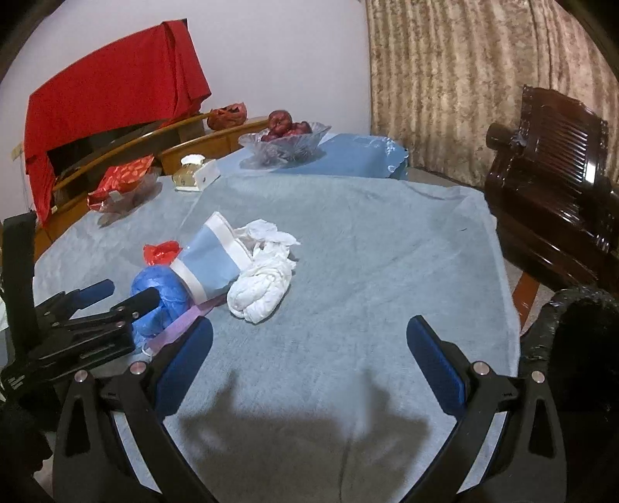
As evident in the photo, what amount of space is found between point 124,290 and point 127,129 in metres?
1.28

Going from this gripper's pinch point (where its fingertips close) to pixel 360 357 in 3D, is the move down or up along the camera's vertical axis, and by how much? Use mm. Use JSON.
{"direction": "down", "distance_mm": 47}

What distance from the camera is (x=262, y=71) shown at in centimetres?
137.0

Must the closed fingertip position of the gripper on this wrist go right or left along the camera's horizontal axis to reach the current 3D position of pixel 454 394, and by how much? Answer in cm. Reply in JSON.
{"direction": "right", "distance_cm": 4.7}

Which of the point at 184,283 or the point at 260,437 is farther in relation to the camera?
the point at 184,283

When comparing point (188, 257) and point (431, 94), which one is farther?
point (431, 94)

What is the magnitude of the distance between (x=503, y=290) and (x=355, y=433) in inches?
7.24

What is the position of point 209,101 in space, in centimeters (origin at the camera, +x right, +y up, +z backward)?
(-69.8, 105.3, -128.9)

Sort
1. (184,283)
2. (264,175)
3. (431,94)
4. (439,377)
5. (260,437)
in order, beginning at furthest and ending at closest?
(431,94) → (264,175) → (184,283) → (260,437) → (439,377)

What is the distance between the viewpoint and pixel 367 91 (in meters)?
1.96

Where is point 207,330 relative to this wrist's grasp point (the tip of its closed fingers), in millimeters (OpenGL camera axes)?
(-51, -1, 27)

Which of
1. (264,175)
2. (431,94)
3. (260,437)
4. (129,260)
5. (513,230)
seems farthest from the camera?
(431,94)

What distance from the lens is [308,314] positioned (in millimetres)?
216

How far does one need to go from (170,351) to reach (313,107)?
2.14 meters

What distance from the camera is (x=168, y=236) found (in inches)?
14.49

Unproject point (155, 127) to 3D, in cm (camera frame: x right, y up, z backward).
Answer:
(-86.8, 70.8, -97.8)

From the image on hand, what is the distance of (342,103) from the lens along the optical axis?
1.90 metres

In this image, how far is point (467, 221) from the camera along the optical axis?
266 mm

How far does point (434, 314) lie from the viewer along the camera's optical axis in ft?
0.64

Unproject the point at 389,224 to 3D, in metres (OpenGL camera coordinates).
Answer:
(0.109, 0.039, -0.314)

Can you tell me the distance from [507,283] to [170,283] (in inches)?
13.66

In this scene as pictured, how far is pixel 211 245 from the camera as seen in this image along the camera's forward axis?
0.21m

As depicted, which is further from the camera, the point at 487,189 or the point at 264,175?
the point at 487,189

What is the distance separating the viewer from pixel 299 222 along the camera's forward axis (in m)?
0.35

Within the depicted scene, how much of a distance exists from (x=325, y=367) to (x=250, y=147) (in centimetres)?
58.5

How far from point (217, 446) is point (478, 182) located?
217.2cm

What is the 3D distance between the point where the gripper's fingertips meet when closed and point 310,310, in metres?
0.09
